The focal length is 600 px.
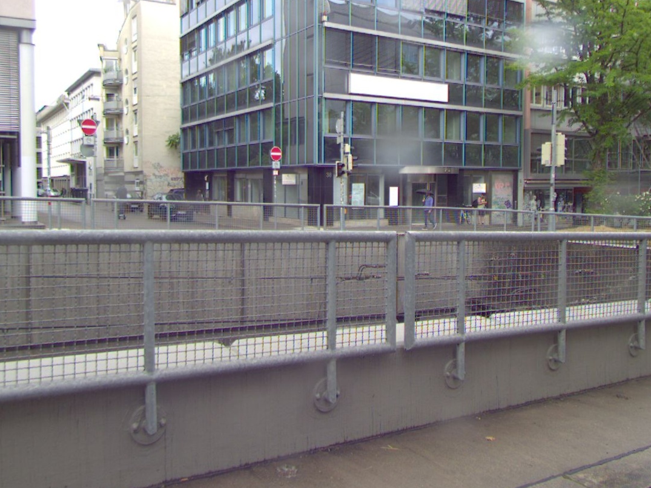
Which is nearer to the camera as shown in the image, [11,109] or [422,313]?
[422,313]

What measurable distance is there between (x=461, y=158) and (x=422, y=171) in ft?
9.74

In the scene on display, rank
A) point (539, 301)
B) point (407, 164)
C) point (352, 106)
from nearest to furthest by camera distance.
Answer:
1. point (539, 301)
2. point (407, 164)
3. point (352, 106)

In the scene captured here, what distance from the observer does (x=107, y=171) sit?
6283cm

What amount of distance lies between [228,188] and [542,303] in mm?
32575

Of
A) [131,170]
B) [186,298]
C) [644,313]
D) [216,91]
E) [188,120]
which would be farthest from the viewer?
[131,170]

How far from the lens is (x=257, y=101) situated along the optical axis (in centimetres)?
3118

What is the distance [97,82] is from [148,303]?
215 feet

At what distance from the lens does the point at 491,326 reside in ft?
53.6

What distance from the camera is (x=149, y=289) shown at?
35.3ft

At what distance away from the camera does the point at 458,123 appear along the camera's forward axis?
32.5m

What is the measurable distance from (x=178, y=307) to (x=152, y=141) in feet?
144

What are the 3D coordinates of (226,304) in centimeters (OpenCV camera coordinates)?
(-196, 114, 1171)

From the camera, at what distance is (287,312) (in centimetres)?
1255

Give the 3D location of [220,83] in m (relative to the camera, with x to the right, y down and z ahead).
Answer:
(-6.32, -9.27, 35.02)

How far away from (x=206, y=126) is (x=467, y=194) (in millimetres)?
19224

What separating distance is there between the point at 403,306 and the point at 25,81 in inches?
589

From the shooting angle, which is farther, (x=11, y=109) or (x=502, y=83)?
(x=502, y=83)

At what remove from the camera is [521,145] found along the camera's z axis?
35.9 m

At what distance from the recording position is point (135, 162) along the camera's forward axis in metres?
52.6

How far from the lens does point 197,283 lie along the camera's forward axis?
11.3 m

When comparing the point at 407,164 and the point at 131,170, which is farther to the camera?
the point at 131,170

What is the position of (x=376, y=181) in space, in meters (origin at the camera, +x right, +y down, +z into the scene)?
(2.58, -3.11, 30.77)
